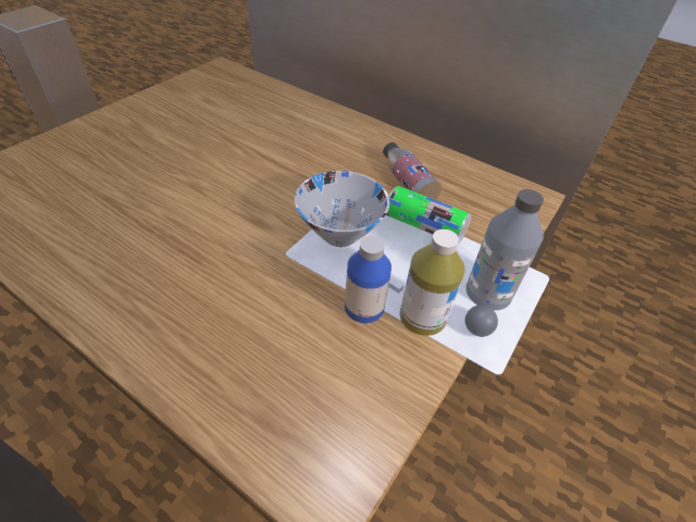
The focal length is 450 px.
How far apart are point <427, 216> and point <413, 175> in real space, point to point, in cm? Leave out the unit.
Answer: 10
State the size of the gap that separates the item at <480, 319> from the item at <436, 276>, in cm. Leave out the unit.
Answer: 2
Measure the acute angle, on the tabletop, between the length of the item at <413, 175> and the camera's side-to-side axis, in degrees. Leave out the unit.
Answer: 66
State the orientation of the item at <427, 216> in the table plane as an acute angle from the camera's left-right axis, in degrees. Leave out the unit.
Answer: 30
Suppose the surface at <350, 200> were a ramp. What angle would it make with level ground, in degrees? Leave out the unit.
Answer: 58
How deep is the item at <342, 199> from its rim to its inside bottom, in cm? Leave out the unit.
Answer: 7
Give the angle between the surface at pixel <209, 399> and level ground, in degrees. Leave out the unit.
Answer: 0
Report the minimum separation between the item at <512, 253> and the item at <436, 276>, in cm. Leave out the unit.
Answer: 5
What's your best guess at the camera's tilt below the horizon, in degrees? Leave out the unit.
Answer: 47
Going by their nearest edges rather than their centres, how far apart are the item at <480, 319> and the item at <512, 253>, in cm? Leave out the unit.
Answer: 2
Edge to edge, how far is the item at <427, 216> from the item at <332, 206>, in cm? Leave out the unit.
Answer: 3
